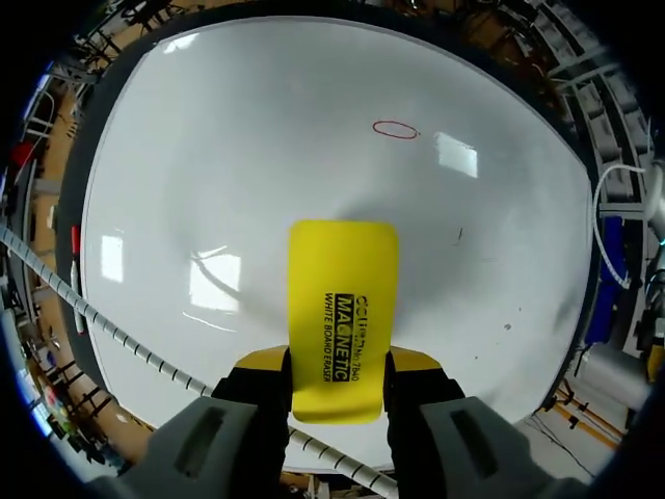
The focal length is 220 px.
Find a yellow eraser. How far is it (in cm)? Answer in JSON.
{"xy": [343, 262], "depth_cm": 8.8}
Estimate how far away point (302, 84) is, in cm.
15.4
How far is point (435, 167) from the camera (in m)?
0.172
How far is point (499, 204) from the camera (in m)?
0.182
